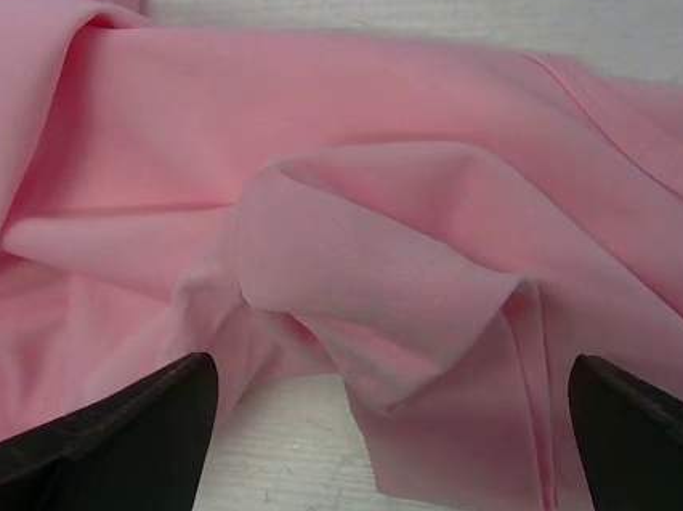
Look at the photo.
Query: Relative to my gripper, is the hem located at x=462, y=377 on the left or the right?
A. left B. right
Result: B.
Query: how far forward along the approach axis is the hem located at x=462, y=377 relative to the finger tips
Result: 0.007 m
